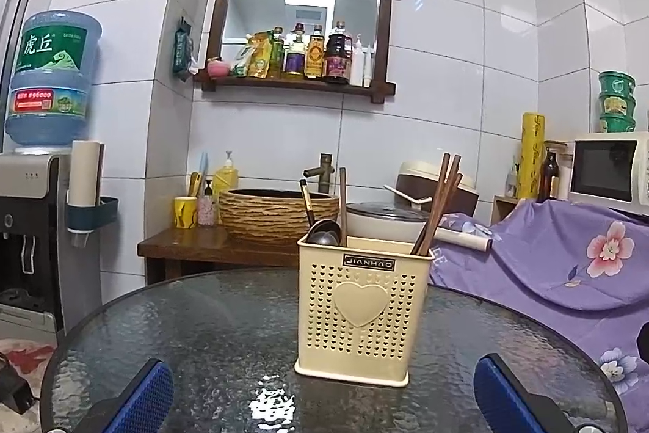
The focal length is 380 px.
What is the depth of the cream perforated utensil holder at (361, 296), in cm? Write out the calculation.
Actual size ≈ 13.0 cm
Edges: (299, 303), (419, 317)
Size in the image = √((419 - 299)² + (317 - 303)²) = 121 px
Distance from the camera = focal length × actual size / size in the image = 380 × 13.0 / 121 = 40.8 cm
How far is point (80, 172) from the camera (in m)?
0.781
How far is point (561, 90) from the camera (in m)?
1.241
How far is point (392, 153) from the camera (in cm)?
144.5
